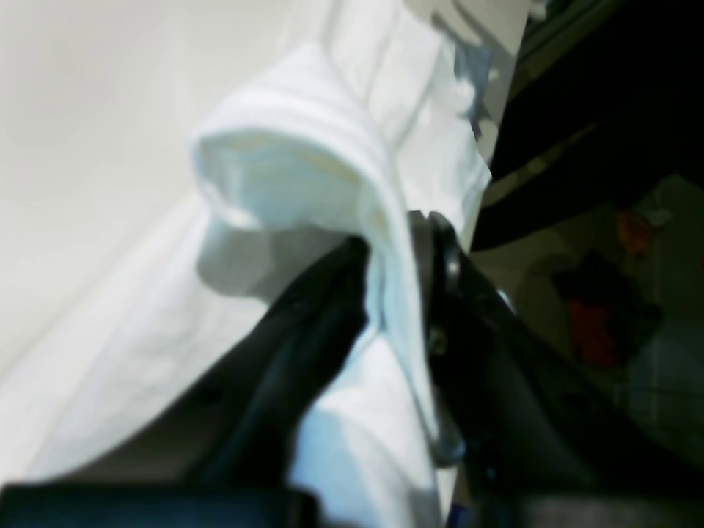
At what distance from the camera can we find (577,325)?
1.485 m

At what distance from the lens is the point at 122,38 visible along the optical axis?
0.212 metres

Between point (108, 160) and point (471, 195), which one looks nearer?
point (108, 160)

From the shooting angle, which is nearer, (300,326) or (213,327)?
(300,326)

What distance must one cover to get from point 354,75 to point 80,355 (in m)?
0.205

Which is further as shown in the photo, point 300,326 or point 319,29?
point 319,29

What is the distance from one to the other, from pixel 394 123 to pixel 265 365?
0.722 feet

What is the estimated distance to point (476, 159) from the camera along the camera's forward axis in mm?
301

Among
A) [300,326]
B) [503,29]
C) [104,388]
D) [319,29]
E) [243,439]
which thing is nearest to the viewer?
[243,439]

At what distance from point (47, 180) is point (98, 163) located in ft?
0.066

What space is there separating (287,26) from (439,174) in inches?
5.26

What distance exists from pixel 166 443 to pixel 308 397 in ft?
0.089

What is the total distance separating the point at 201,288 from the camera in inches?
7.56

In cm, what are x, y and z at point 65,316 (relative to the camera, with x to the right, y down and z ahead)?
(-11.3, 2.1, 17.4)

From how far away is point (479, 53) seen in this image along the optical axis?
0.333 meters

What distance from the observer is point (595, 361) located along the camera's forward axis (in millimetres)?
1484

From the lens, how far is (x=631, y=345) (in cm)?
161.3

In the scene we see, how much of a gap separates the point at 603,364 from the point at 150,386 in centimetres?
178.2

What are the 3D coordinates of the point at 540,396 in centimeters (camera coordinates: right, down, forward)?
(3.0, 2.1, 6.0)

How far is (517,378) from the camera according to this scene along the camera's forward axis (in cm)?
6.4

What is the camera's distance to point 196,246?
194 millimetres

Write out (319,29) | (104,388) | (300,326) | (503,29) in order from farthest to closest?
(503,29) > (319,29) > (104,388) > (300,326)

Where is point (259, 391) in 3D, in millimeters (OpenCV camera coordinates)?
(-14, 20, 66)
